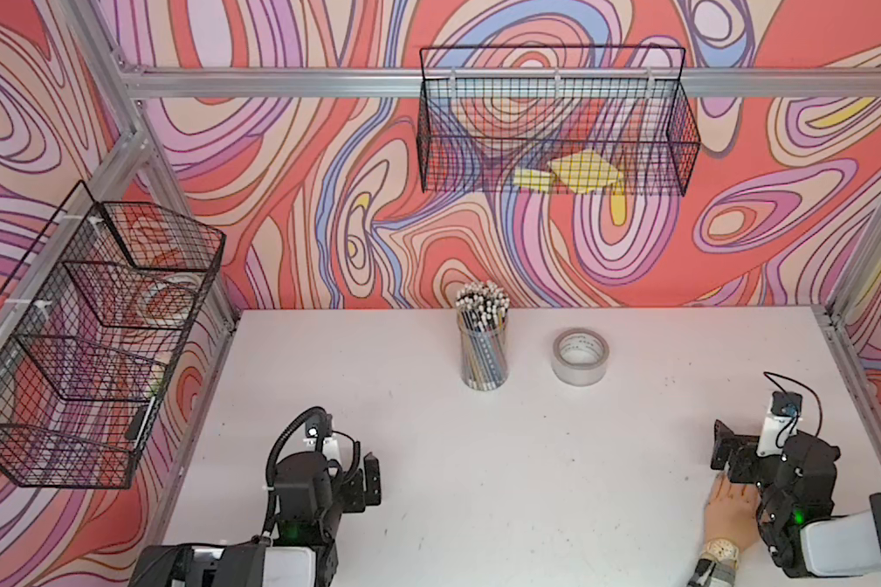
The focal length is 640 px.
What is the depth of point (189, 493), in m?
1.000
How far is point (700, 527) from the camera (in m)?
0.952
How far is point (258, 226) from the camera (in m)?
1.121
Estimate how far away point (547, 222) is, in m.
1.128
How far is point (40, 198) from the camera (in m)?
0.770
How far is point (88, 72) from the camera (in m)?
0.864
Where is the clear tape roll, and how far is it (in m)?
(578, 355), 1.151 m
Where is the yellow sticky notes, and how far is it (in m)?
(580, 171), 0.932 m
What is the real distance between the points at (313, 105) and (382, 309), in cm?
40.6
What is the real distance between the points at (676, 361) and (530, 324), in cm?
28.8
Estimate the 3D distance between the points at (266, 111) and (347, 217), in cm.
21.1
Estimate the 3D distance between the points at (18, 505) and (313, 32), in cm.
70.7
